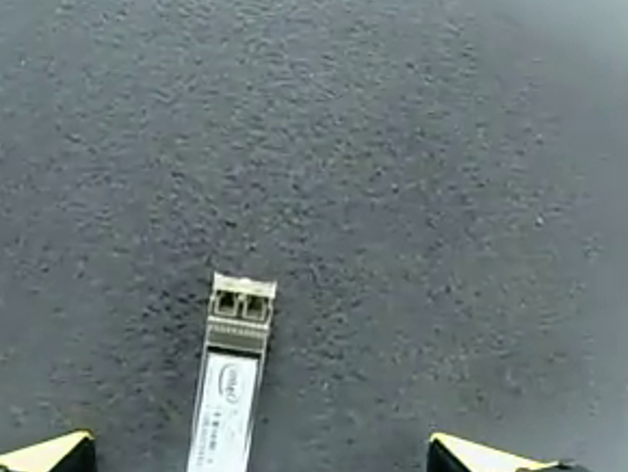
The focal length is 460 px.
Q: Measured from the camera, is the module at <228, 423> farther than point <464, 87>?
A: No
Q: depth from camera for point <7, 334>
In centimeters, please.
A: It's about 9.0 centimeters away.
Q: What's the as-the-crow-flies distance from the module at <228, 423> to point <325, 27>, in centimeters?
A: They're about 10.5 centimeters apart.
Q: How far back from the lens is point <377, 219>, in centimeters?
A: Roughly 11.2 centimeters.
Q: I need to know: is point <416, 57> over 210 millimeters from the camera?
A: No
